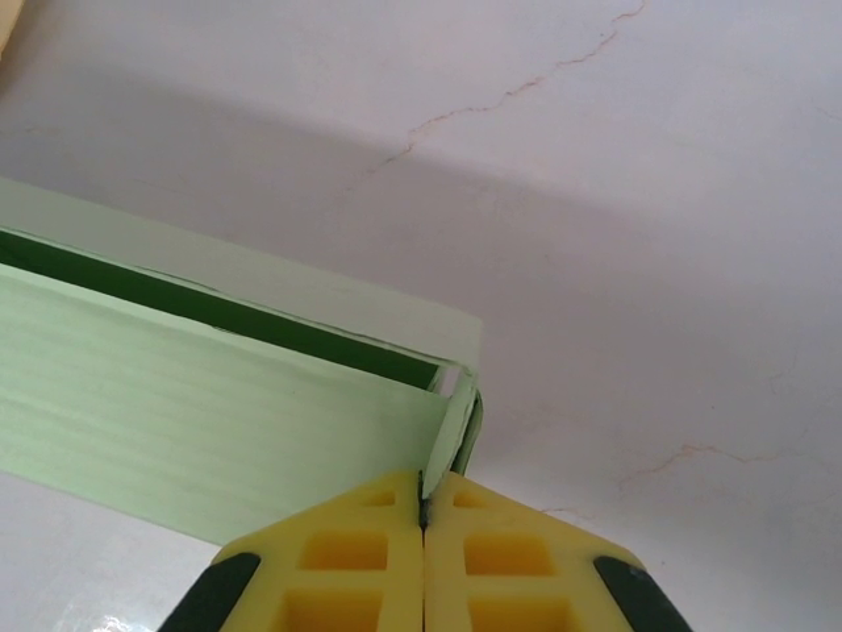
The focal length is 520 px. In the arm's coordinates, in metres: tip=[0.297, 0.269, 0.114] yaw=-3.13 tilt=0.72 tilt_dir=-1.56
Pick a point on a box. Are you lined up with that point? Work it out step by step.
Box: at (199, 396)
Where the gripper would land if lowered vertically: (423, 474)
Offset right in the picture ~ -0.043 m
Offset up in the picture ~ 0.018 m
Picture right, in the arm's axes = (cos(yaw), sin(yaw)) = (cos(-3.13), sin(-3.13)) = (-1.000, -0.012)
Picture up, in the arm's axes = (-sin(yaw), cos(yaw)) = (0.012, -1.000)
Move = offset right * picture right + offset up * picture up = -0.043 * (-1.000, -0.012) + 0.018 * (0.012, -1.000) = (0.043, -0.017) m
New position = tip + move = (0.297, 0.269) + (0.043, -0.017) = (0.340, 0.252) m
Distance to move = sqrt(0.043**2 + (-0.017)**2) = 0.046 m
Lined up (within 0.02 m)? 0.046 >= 0.02, so no
